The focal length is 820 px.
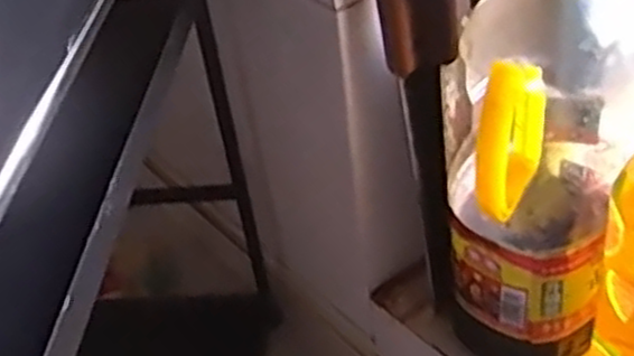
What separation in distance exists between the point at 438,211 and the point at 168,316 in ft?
0.97

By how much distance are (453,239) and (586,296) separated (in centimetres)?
9.0

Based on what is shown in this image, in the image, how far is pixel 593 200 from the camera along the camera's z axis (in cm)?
45.8

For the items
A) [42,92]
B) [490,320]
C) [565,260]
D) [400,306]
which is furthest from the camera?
[400,306]

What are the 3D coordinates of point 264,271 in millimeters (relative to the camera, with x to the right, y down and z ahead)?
(-46, 84, 736)

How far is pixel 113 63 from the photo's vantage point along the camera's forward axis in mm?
573

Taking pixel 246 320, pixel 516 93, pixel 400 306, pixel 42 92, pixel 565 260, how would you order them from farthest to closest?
pixel 246 320 → pixel 400 306 → pixel 565 260 → pixel 516 93 → pixel 42 92

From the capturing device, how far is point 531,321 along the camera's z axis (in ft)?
1.66

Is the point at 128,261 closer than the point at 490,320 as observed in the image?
No

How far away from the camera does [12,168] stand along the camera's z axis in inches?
13.14

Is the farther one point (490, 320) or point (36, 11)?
point (490, 320)

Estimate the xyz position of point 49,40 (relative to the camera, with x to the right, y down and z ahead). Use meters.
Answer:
(-0.120, -0.062, 0.377)

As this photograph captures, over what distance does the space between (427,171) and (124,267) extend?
15.78 inches

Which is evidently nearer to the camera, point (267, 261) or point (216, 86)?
point (216, 86)

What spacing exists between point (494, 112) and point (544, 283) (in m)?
0.12

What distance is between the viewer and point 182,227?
32.06 inches

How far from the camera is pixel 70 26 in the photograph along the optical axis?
0.40m

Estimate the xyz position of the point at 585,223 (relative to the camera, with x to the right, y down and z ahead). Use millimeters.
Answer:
(153, 26, 459)

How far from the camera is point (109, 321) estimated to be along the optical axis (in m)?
0.73

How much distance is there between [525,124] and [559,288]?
0.10m

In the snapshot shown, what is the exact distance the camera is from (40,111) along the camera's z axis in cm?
36.4

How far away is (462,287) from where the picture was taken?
1.737 feet

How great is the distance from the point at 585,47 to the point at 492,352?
0.25 metres
